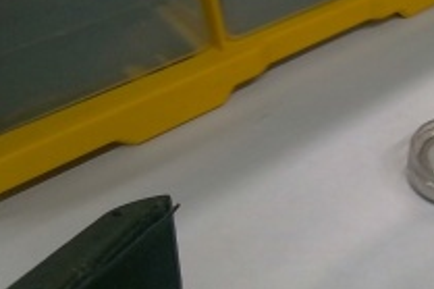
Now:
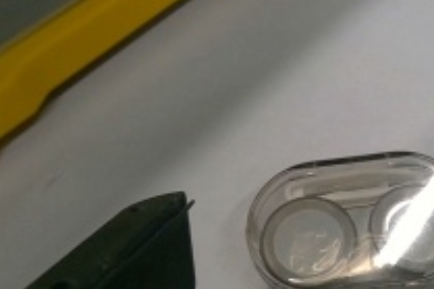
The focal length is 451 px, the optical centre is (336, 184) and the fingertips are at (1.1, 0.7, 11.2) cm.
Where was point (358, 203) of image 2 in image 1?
out of view
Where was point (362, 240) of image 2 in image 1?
out of view
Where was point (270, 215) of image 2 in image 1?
[426, 140]
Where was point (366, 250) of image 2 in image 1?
out of view
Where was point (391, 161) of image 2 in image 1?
out of view
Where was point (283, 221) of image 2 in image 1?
[433, 145]
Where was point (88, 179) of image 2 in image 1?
[289, 118]
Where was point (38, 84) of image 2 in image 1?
[267, 56]
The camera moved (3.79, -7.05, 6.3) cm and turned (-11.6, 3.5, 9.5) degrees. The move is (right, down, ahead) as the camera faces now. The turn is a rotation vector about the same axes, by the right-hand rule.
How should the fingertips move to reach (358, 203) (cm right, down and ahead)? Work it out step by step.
In image 1: out of view, so can't triangulate
Depth by eye ≈ 12.4 cm
Right of the camera = (x - centre x) · depth / focal length = (358 - 336) · 12.4 / 451 = 0.6 cm
Down from the camera = (y - centre y) · depth / focal length = (203 - 184) · 12.4 / 451 = 0.5 cm
From the fingertips = (right, down, depth) - fingertips = (0.6, 0.5, 12.4) - (1.1, 0.7, 11.2) = (-0.5, -0.2, 1.2) cm
Between the fingers? maybe
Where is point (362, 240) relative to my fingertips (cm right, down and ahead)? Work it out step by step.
In image 1: out of view, so can't triangulate
Depth by eye ≈ 11.9 cm
Right of the camera = (x - centre x) · depth / focal length = (362 - 336) · 11.9 / 451 = 0.7 cm
Down from the camera = (y - centre y) · depth / focal length = (240 - 184) · 11.9 / 451 = 1.5 cm
From the fingertips = (right, down, depth) - fingertips = (0.7, 1.5, 11.9) - (1.1, 0.7, 11.2) = (-0.4, 0.8, 0.7) cm
Between the fingers? yes
